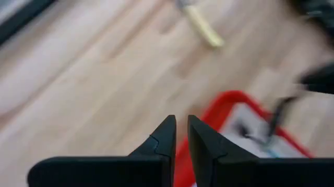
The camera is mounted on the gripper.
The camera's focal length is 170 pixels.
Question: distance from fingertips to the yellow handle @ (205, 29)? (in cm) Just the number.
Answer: 31.7

